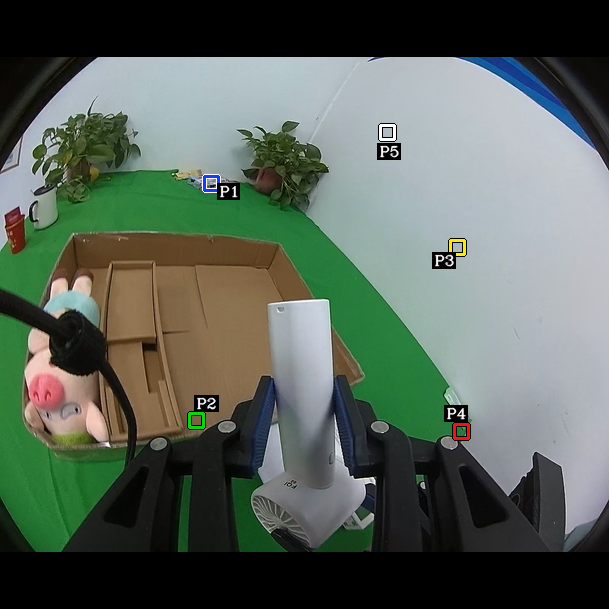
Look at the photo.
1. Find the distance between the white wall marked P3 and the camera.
55.0 centimeters
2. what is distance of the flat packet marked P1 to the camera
79.6 centimeters
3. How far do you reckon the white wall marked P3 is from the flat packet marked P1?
93.7 centimeters
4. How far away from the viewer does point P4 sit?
48.1 centimeters
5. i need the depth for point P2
26.4 centimeters
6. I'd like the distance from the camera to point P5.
64.4 centimeters
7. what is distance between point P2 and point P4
63.2 centimeters
